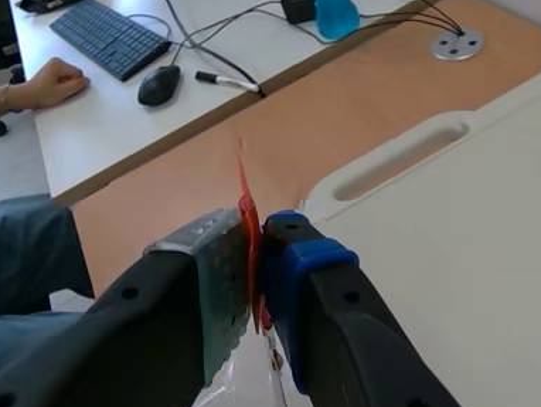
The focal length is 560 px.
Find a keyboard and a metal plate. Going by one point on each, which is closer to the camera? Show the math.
Keyboard: at (119, 44), depth ≈ 103.7 cm
Metal plate: at (452, 46), depth ≈ 79.1 cm
Comparison: 79.1 < 103.7
Answer: metal plate
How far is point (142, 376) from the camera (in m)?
0.08
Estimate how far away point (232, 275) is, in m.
0.12
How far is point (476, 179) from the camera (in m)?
0.34
